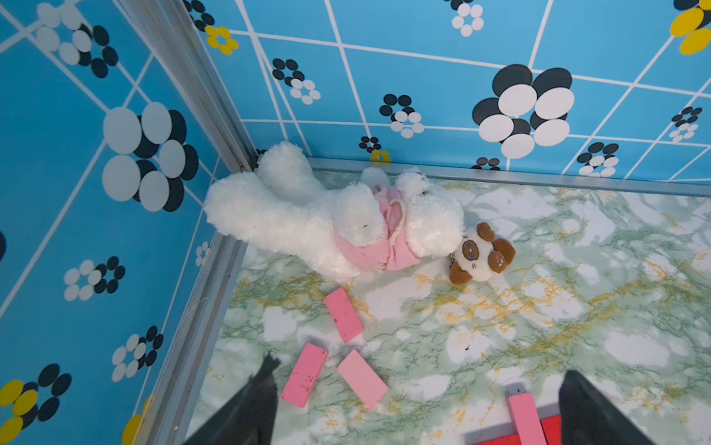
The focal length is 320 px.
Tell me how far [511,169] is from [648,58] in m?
0.250

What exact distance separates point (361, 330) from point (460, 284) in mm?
152

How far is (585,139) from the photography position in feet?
1.553

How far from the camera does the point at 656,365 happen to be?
14.61 inches

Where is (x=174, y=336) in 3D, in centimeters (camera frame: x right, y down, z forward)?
(-23.8, 14.3, 50.3)

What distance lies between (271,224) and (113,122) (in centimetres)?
18.1

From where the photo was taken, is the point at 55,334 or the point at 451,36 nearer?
the point at 55,334

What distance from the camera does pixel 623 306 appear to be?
410 mm

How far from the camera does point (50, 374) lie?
1.141 feet

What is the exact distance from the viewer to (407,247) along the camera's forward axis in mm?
395

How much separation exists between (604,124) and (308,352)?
534 millimetres

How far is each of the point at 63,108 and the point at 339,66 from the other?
0.274 meters

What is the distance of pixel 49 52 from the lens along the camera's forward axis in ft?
1.021

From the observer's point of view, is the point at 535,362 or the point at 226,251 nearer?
the point at 535,362

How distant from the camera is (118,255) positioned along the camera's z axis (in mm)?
405

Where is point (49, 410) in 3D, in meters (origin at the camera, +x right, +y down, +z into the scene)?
(-0.263, 0.154, 0.351)

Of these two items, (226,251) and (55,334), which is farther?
(226,251)

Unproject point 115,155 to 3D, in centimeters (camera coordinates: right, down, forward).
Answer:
(-24.4, -6.7, 38.7)

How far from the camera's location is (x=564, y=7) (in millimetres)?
322

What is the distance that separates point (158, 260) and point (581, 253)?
1.952ft

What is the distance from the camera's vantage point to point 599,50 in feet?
1.163
